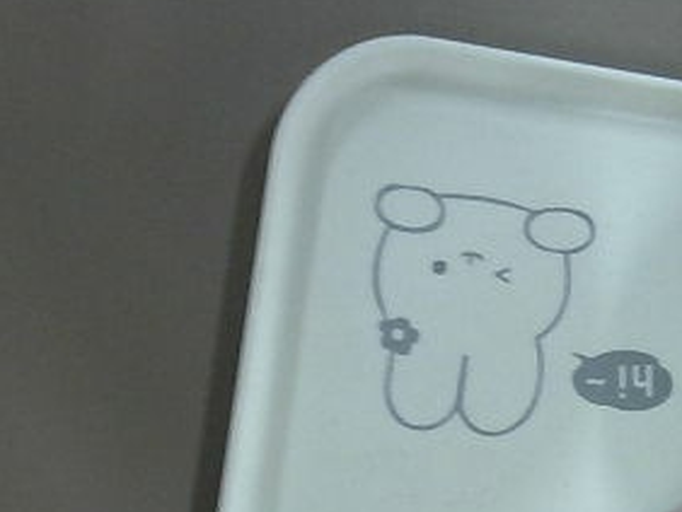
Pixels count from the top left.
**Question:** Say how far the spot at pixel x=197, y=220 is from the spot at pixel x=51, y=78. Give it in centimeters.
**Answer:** 4.9 cm

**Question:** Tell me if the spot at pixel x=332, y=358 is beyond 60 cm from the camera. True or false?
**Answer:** false

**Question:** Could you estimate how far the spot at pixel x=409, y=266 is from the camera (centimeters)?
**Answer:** 29.0 cm

